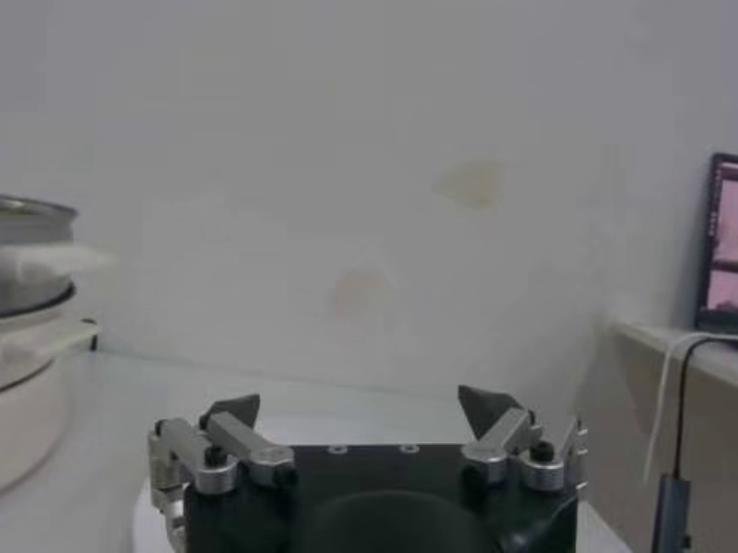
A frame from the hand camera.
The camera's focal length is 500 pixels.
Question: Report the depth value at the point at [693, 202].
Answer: About 29.4 inches

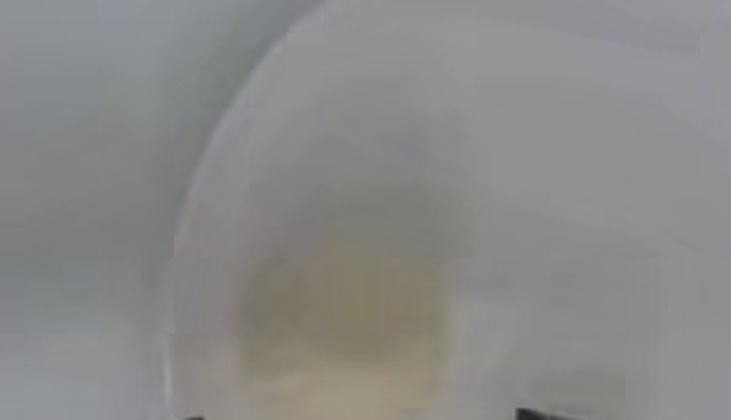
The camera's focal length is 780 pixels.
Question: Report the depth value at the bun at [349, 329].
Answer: About 12.0 inches

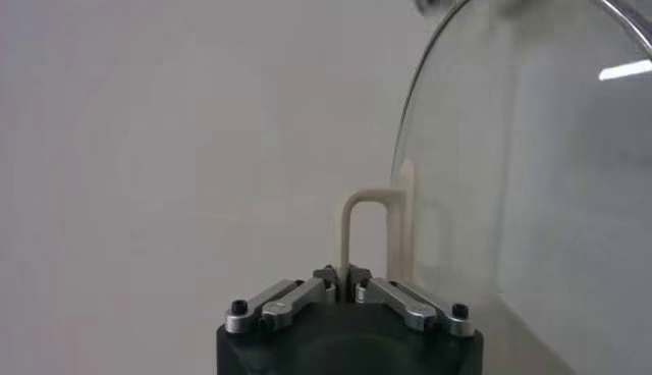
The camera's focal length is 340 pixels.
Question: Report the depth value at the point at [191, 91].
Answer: About 23.6 inches

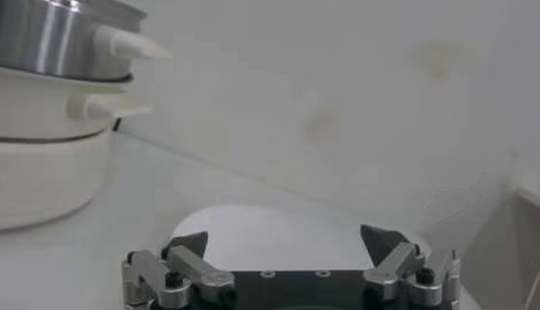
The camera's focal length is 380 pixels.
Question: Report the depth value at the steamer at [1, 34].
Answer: About 10.5 inches

